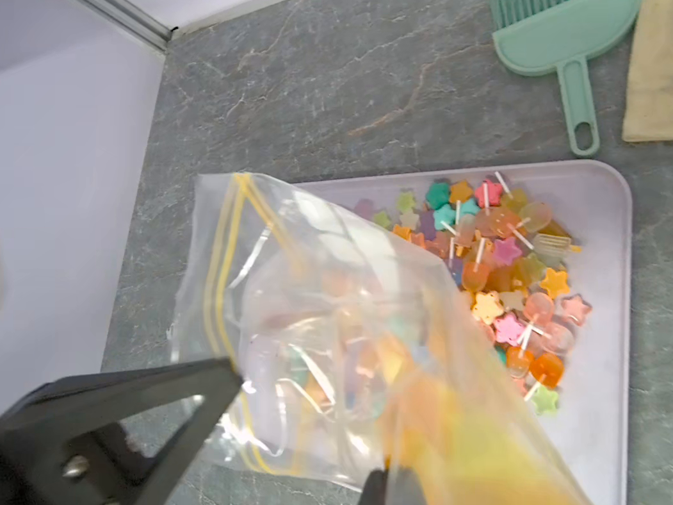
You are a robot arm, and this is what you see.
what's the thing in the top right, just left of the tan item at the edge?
It's a pale green dustpan or brush-style cleaning tool with a hole in its handle.
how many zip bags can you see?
There is one clear zip bag.
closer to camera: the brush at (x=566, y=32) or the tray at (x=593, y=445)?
the tray
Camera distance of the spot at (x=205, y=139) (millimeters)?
634 millimeters
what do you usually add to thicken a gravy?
Flour or cornstarch
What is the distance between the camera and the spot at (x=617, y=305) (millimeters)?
292 millimeters
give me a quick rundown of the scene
A black gripper is at a clear zip bag with yellow seal lines, held over a pale tray on a grey veined surface. The tray has a pile of colorful little star pieces and lollipop-shaped pieces in it. A green cleaning tool and a tan item sit near the top right.
